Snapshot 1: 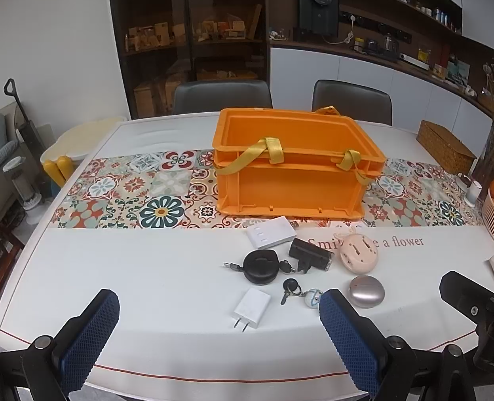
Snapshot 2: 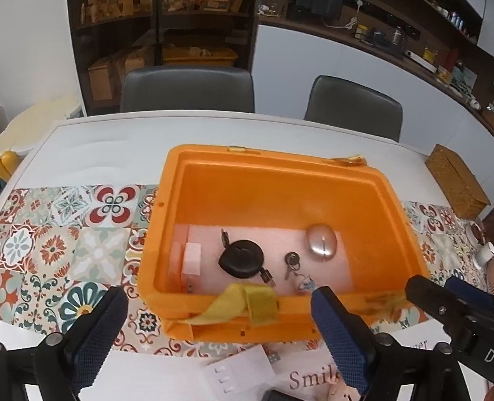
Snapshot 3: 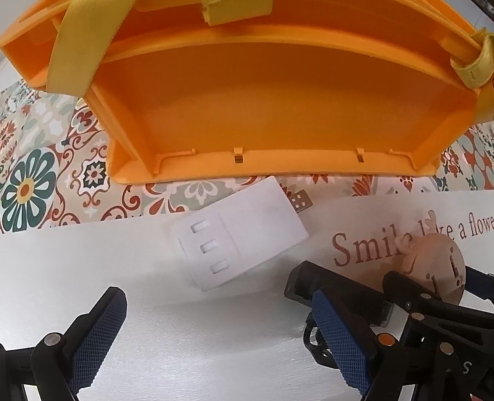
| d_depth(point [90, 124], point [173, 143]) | 46 mm |
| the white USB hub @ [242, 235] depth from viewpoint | 149 mm |
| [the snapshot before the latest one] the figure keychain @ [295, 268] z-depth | 341 mm |
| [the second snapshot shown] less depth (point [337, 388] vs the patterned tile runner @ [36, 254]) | point [337, 388] |
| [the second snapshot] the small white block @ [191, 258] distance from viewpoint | 290 mm |
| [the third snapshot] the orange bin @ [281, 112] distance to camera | 133 mm |
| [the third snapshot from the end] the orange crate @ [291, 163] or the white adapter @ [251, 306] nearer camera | the white adapter |
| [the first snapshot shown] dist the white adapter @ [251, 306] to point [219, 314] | 50 mm |
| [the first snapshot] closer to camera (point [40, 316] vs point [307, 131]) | point [40, 316] |
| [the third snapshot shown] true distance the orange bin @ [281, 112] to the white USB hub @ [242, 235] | 78 mm |
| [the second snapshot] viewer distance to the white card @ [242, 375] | 230 mm |
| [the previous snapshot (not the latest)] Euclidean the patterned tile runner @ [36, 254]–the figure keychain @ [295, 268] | 426 mm |
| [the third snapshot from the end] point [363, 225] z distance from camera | 454 mm |
